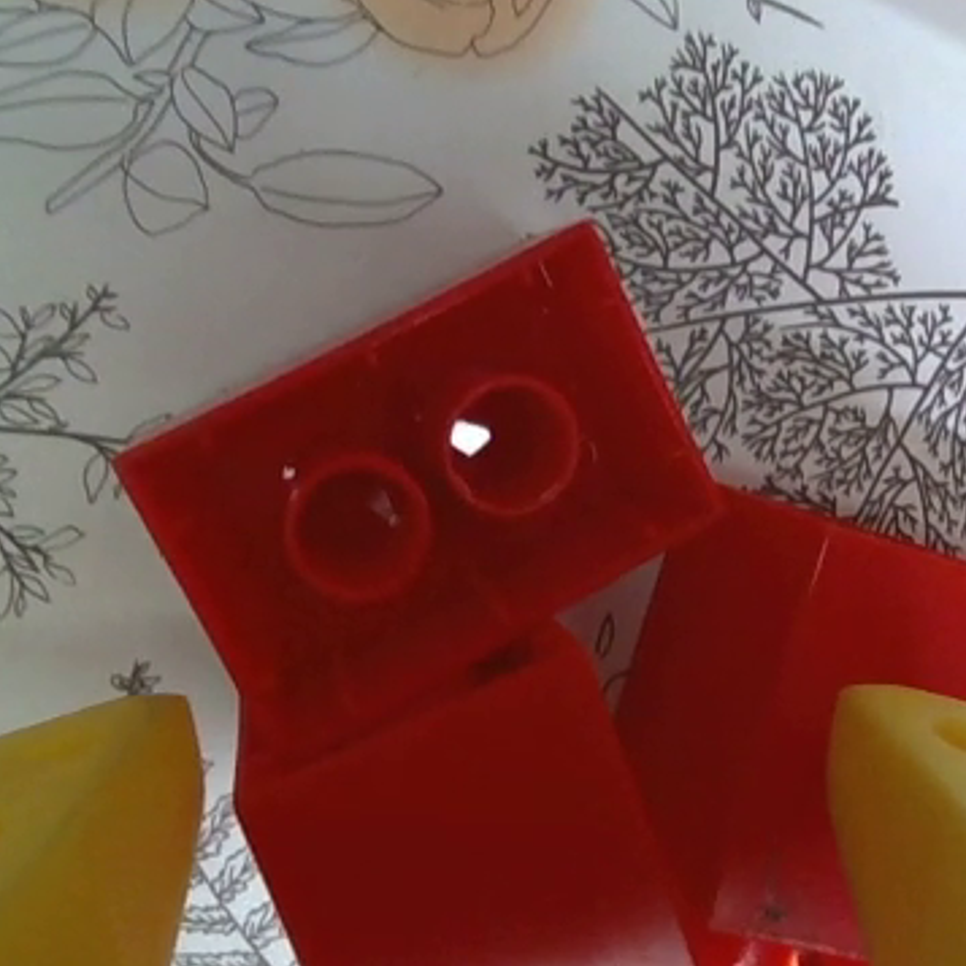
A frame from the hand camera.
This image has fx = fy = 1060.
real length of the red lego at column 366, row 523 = 47 millimeters
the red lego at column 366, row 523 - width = 30 millimeters
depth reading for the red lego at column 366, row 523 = 98 millimeters
